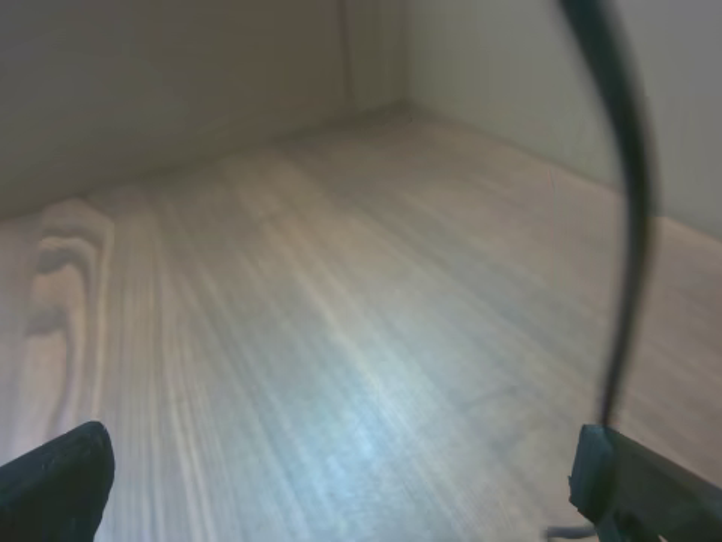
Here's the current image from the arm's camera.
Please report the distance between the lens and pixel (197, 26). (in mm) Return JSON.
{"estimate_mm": 705}
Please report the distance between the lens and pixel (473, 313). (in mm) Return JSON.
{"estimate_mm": 445}
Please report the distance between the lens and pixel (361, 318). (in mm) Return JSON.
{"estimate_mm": 456}
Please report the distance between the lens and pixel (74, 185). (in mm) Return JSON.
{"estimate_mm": 733}
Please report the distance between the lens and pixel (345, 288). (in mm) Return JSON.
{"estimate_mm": 494}
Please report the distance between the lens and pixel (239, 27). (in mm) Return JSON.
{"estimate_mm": 731}
